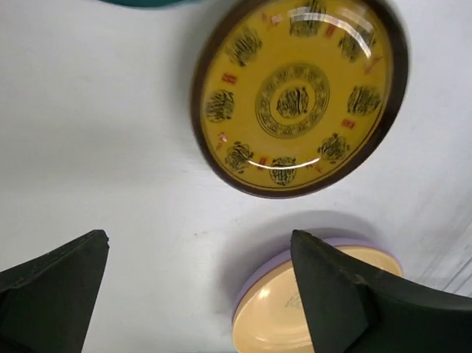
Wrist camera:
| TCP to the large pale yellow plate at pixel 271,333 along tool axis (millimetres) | 44 |
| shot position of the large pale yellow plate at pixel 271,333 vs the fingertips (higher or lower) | lower |
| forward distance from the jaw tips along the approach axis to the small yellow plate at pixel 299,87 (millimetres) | 129 |
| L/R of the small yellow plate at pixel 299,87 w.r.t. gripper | right |
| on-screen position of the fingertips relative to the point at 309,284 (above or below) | above |
